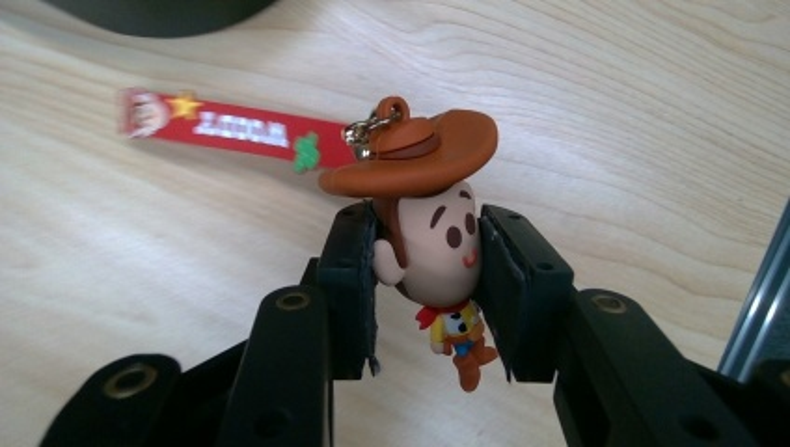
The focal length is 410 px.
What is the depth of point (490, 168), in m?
0.169
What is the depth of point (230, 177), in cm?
16.2
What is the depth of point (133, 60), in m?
0.160
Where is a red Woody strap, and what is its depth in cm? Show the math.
Pixel: (209, 125)
Opposite edges: (233, 150), (242, 106)
Apparent size = sqrt((242 - 233)^2 + (150 - 106)^2) = 45 px
Physical size ≈ 1.7 cm
Distance = focal length * physical size / apparent size = 410 * 1.7 / 45 = 15.5 cm
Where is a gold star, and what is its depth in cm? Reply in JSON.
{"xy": [185, 105], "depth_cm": 14.6}
